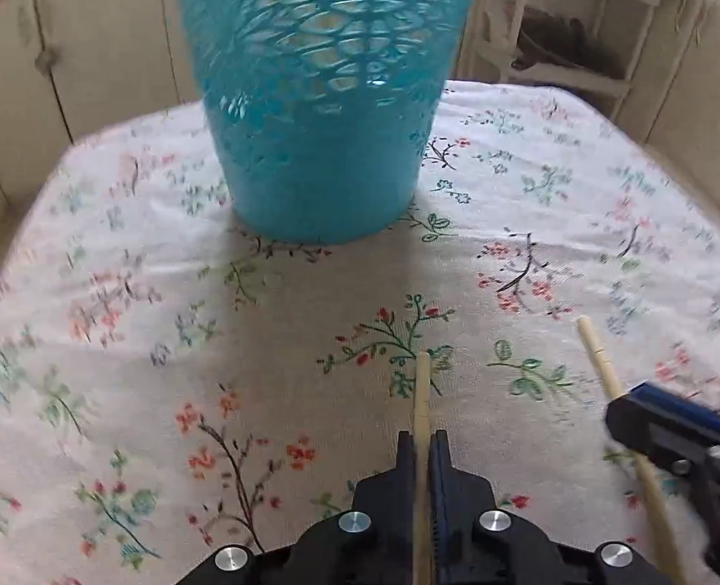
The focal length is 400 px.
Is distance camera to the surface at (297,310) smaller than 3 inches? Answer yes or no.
no

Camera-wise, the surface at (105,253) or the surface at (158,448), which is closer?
the surface at (158,448)

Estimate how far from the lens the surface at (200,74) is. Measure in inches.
5.2 inches

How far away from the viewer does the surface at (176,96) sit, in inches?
34.2 inches

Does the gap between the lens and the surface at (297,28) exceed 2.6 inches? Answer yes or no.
yes

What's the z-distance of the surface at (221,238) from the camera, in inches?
7.3 inches

